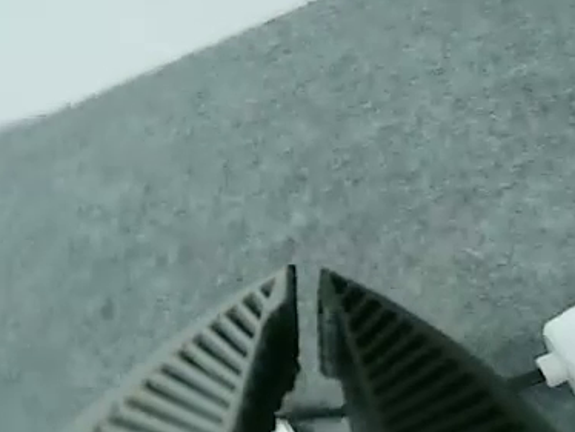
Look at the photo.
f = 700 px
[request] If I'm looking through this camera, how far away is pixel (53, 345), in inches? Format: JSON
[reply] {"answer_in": 13.1}
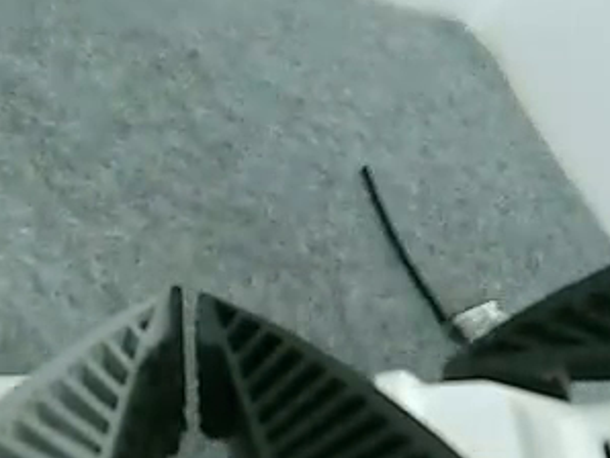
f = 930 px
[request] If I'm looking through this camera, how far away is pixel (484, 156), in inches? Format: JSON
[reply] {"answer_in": 19.7}
